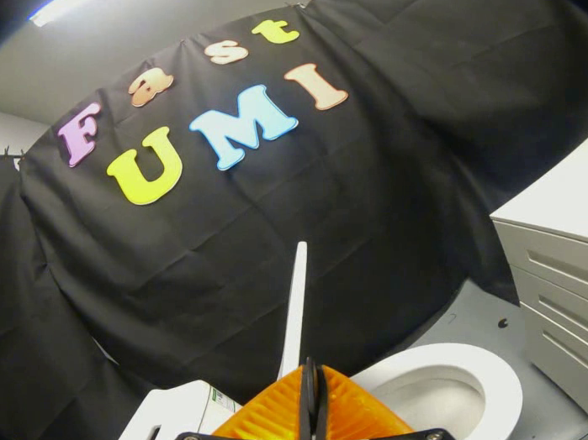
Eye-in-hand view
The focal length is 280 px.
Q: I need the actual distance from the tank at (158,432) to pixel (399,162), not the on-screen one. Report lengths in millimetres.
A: 1262
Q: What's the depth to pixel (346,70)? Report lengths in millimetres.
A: 1066
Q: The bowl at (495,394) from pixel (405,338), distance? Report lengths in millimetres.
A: 920
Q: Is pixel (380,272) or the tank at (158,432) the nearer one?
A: tank at (158,432)
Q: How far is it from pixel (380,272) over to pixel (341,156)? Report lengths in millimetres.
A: 557
